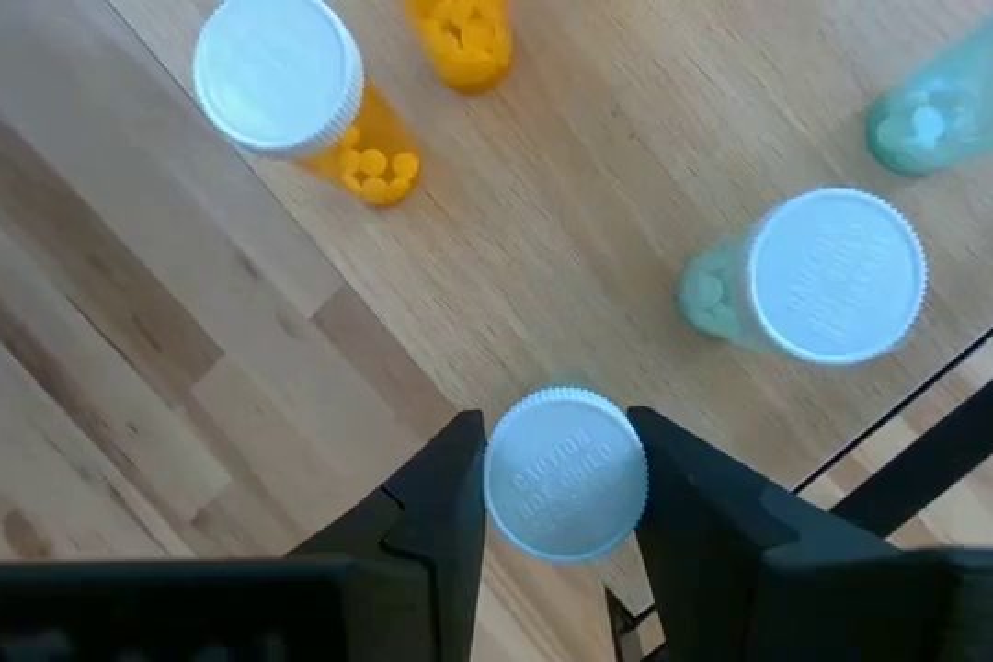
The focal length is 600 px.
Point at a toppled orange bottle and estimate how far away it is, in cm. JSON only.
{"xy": [462, 26], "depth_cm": 13.8}
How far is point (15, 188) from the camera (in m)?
0.312
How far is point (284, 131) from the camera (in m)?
0.093
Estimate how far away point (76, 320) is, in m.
0.312
